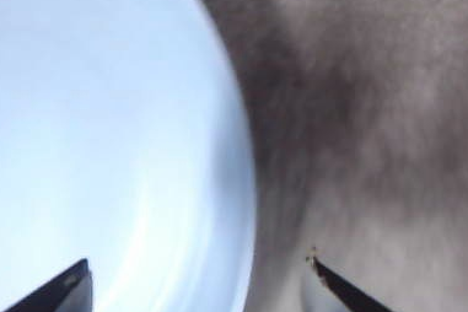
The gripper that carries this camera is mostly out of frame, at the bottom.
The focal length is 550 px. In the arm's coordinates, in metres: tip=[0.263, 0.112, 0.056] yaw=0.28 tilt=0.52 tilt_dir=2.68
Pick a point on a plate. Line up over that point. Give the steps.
Plate: pixel (17, 143)
Going straight down, the gripper lands at: (262, 259)
Gap right in the picture: about -0.090 m
Gap up in the picture: about 0.035 m
Picture right, in the arm's axes = (cos(yaw), sin(yaw)) = (cos(0.28), sin(0.28)) = (0.961, 0.276)
Picture up, in the arm's axes = (-sin(yaw), cos(yaw)) = (-0.276, 0.961)
Move = gap right * picture right + gap up * picture up = -0.090 * (0.961, 0.276) + 0.035 * (-0.276, 0.961) = (-0.096, 0.009) m
Target = tip + move = (0.263, 0.112) + (-0.096, 0.009) = (0.167, 0.121) m
Distance to move = sqrt((-0.096)^2 + 0.009^2) = 0.096 m
Already lined up (within 0.02 m)? 0.096 >= 0.02, so no
